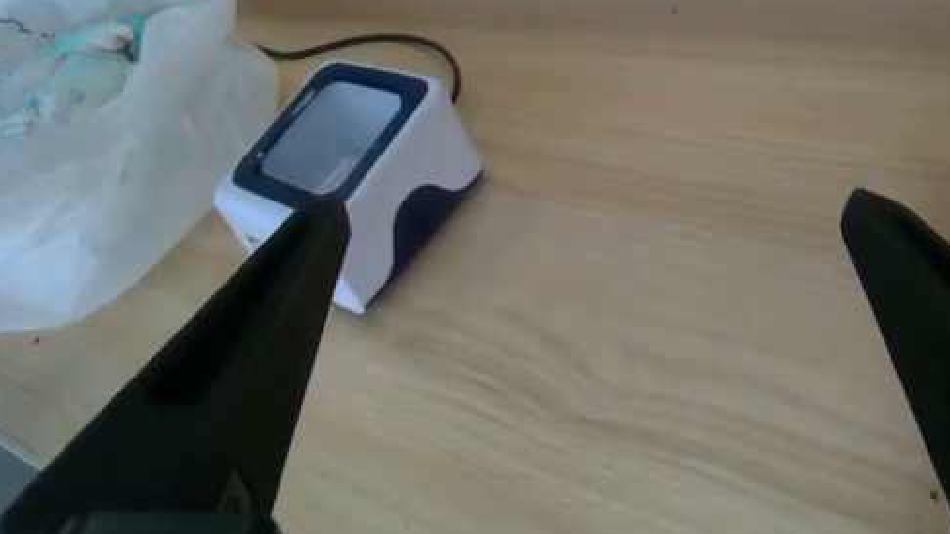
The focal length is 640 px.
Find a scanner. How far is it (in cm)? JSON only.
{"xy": [350, 182], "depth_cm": 29.7}
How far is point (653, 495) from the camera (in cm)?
23.4
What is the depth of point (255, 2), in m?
0.630
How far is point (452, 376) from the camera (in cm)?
28.5
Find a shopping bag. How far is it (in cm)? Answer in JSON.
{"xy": [67, 182], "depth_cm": 34.3}
